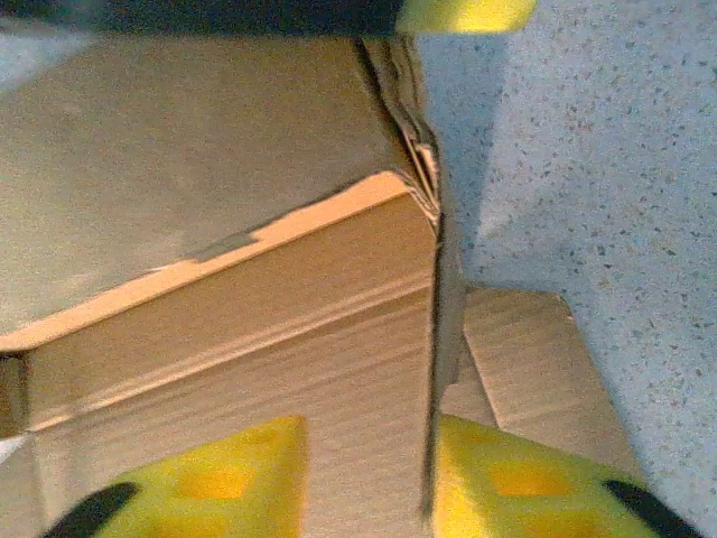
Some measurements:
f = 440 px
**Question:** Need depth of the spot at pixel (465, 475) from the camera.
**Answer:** 6.5 centimeters.

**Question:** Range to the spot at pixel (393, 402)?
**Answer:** 21.5 centimeters.

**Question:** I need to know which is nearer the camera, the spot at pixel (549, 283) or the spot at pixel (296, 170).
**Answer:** The spot at pixel (296, 170).

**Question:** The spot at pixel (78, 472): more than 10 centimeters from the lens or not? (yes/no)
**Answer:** Yes.

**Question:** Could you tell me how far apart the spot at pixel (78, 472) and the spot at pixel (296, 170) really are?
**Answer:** 27.4 centimeters.

